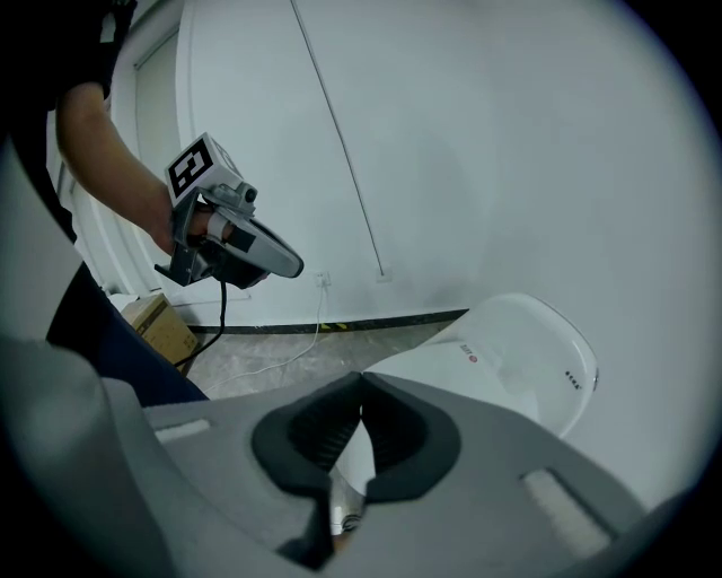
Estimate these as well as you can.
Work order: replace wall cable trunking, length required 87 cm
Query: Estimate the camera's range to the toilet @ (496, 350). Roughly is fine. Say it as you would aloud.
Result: three hundred eighty-eight millimetres
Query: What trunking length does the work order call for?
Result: The work order calls for 87 cm of trunking.
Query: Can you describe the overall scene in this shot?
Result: A fisheye view from a gripper camera shows a plain room with white walls and a grey floor. On the left, a person in dark clothing holds a handheld device with a black-and-white marker cube on it. A glossy white toilet-like fixture sits on the right, and the camera's own grey and black gripper fills the bottom.
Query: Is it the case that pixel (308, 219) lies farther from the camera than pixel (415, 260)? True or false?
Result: false
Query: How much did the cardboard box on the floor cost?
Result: Can't tell from the photo.
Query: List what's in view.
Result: A person's arm, a handheld device with a marker cube, a cardboard box, cables, a wall outlet, a white toilet-like fixture and the gripper's jaws.
